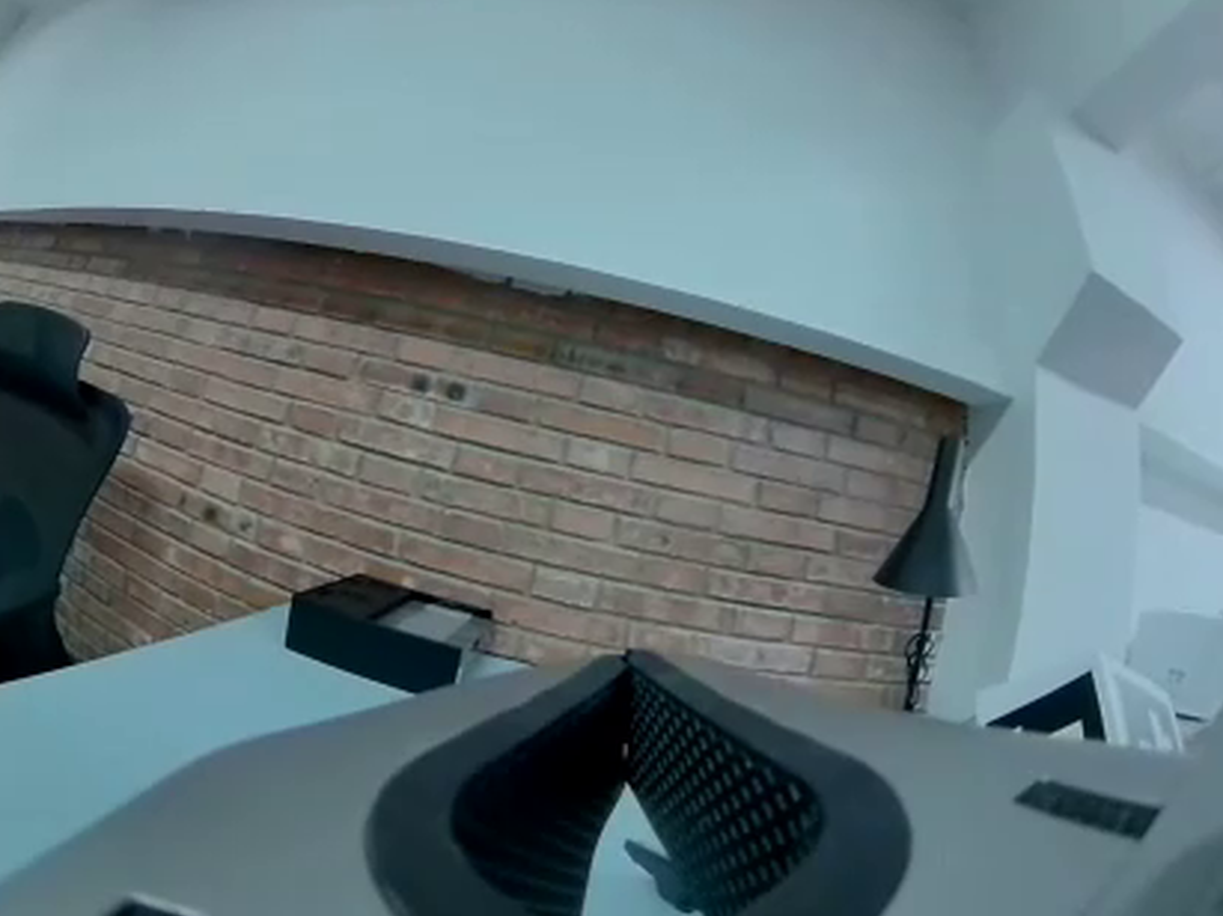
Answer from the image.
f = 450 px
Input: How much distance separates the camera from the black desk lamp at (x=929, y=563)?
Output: 50.6 cm
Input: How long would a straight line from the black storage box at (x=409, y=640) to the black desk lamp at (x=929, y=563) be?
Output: 67.7 cm
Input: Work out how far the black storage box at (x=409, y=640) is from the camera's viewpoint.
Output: 50.7 cm
